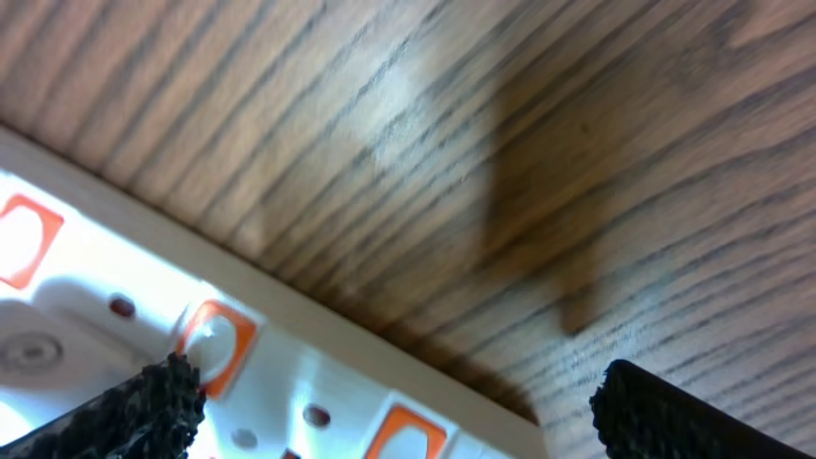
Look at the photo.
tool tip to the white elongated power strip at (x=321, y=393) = 2.1 cm
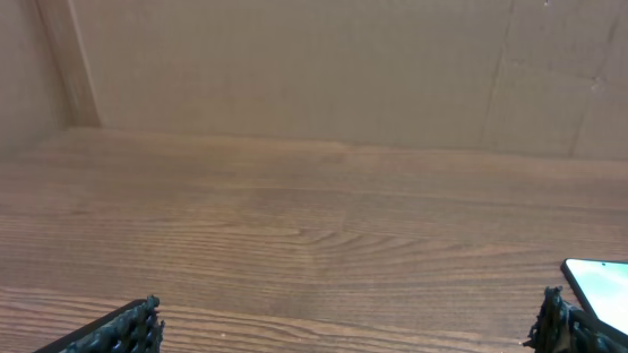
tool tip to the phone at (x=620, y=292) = 34.3 cm
